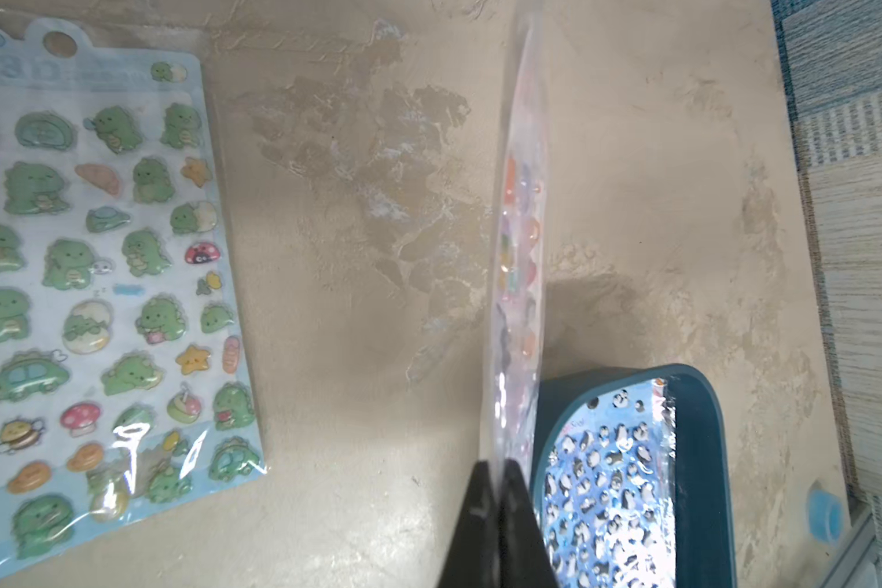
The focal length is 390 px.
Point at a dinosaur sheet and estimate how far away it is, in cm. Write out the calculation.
Position in the image: (98, 279)
Edges: (114, 48), (114, 529)
Span in pixels = 529 - 48 = 481 px
Physical span ≈ 19.2 cm
Depth = focal length × physical span / span in pixels = 390 × 19.2 / 481 = 15.6 cm
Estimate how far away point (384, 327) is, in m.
0.220
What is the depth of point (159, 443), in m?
0.169
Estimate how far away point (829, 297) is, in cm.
53.6
